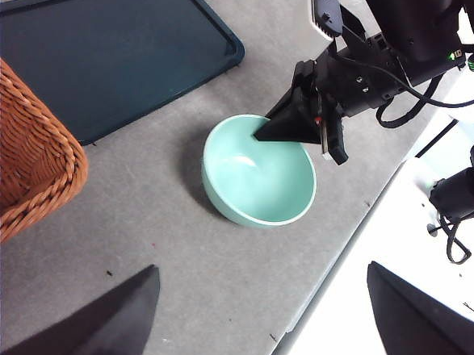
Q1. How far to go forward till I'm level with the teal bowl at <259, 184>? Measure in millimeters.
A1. approx. 277 mm

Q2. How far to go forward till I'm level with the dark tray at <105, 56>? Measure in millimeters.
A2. approx. 306 mm

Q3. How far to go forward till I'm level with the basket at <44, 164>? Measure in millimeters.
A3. approx. 163 mm

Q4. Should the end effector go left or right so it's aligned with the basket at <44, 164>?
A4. left

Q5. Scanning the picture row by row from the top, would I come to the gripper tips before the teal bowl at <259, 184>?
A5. no

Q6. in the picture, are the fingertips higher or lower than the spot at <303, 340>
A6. higher

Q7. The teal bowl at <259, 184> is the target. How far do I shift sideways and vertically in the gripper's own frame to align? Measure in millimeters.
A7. left 7 mm / down 71 mm

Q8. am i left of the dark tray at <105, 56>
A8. no

